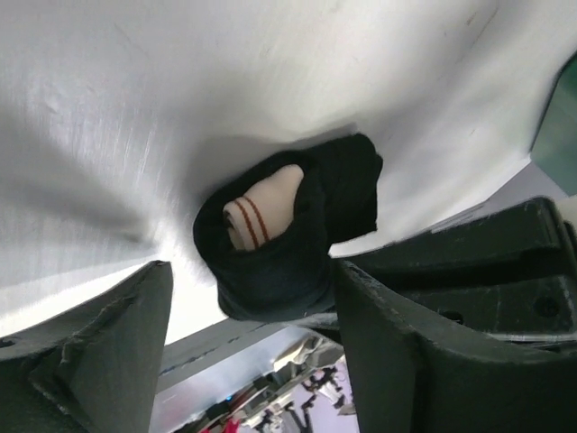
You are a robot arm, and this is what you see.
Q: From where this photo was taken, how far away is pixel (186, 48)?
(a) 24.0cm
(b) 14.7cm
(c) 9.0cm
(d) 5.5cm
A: (c)
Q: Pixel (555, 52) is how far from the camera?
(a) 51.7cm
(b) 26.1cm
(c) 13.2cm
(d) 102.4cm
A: (b)
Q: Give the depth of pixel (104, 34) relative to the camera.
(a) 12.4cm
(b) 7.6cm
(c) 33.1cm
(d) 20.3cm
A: (b)
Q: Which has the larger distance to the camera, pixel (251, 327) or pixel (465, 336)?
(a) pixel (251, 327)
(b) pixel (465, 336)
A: (a)
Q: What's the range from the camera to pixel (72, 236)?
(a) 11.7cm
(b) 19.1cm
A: (a)
